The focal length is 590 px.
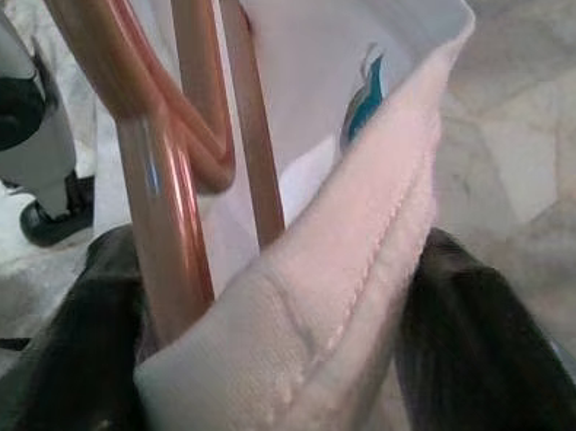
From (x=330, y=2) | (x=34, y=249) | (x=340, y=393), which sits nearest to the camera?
(x=340, y=393)

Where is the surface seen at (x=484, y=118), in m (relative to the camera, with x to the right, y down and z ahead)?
(0.284, -0.139, 0.861)

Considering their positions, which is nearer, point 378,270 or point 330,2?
point 378,270

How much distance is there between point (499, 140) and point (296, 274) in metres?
0.853

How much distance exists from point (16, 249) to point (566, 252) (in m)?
0.750

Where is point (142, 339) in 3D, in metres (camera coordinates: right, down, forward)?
(-0.016, 0.014, 0.063)

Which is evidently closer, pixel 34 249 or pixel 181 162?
pixel 181 162

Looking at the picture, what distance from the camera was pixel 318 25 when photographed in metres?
0.141

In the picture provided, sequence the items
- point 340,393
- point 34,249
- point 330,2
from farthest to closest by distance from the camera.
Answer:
point 34,249, point 330,2, point 340,393

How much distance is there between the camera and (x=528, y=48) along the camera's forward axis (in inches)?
35.54

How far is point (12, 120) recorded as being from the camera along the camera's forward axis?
18.35 inches

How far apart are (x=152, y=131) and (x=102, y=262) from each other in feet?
0.054

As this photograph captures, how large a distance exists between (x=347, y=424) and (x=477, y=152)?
32.71 inches

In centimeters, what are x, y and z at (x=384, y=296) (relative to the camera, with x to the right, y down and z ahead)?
(1.1, 0.9, 6.8)

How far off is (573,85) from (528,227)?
0.243m

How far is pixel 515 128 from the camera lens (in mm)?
860

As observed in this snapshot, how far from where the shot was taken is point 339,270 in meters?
0.065

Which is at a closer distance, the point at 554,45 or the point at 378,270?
the point at 378,270

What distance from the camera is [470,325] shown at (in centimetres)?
6.4

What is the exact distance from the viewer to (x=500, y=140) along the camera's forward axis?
85.2cm

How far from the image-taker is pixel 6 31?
0.440m

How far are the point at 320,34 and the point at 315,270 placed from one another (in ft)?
0.303

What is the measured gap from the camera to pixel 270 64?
151mm
